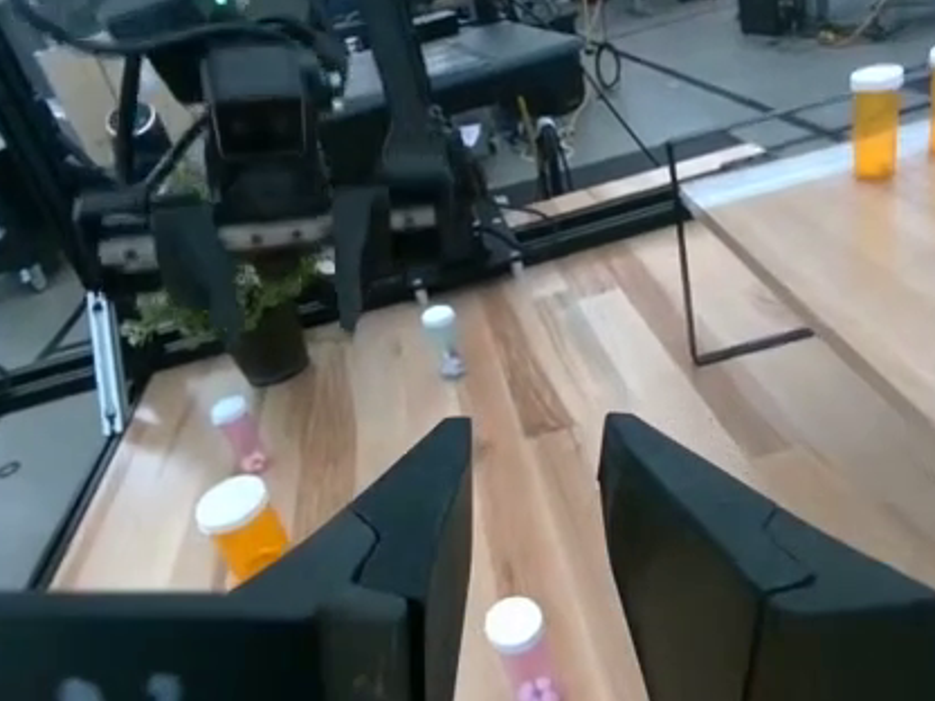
Operator: In the picture from the camera on the wrist, what's the up/down difference between the white cap near column 513, row 618 and the gripper's direction line? Tell me briefly.
Robot: Looks like 7.4 inches down.
Operator: By how much should the gripper move forward to bring its tips level with the white cap near column 513, row 618? Answer in a sentence.
Robot: I'd say 6.5 inches.
